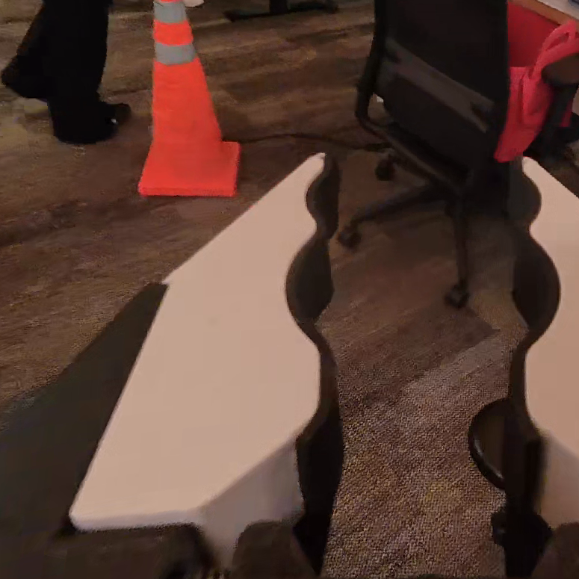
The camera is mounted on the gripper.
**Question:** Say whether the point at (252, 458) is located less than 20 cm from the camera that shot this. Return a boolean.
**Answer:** True

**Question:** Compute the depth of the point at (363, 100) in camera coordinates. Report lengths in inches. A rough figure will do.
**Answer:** 65 in

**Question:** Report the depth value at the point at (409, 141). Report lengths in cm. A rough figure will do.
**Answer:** 163 cm

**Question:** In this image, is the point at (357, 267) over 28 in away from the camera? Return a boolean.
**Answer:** True

